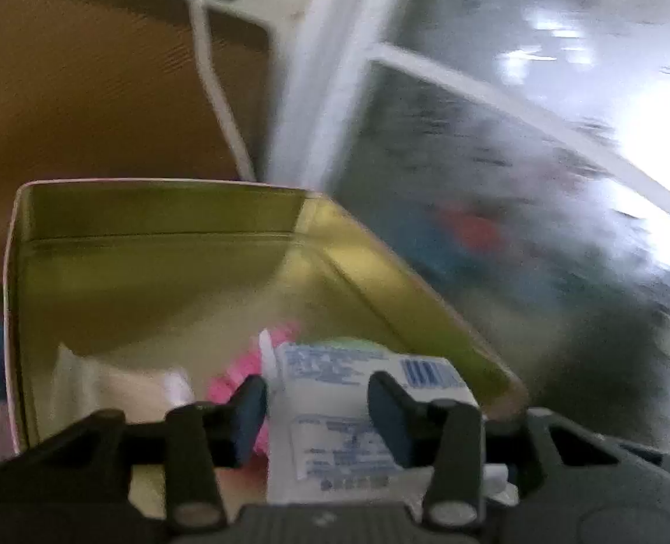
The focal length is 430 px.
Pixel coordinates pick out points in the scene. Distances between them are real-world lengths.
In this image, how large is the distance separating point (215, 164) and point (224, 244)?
0.099 meters

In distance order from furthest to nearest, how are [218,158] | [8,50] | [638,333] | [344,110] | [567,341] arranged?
1. [344,110]
2. [218,158]
3. [567,341]
4. [638,333]
5. [8,50]

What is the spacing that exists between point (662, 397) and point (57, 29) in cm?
64.8

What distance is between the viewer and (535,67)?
0.357m

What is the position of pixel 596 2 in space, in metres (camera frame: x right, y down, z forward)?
(0.250, -0.258, 0.296)

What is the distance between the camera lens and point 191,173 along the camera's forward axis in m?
0.440

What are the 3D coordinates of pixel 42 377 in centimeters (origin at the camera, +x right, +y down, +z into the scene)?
(-18.4, 6.6, 22.2)

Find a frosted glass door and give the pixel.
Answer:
(577, 146)

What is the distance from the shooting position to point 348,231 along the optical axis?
1.334ft

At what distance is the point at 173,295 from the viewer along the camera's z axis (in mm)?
340

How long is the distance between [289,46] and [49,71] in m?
0.296

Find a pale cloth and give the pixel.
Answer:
(110, 385)

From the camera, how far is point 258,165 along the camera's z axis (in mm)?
536

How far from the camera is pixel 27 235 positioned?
0.289m

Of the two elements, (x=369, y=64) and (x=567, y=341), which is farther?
(x=369, y=64)

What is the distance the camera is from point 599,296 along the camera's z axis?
0.360 m

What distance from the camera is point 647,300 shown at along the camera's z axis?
0.326 meters

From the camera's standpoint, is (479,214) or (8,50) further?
(479,214)

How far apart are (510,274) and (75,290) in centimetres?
40.4
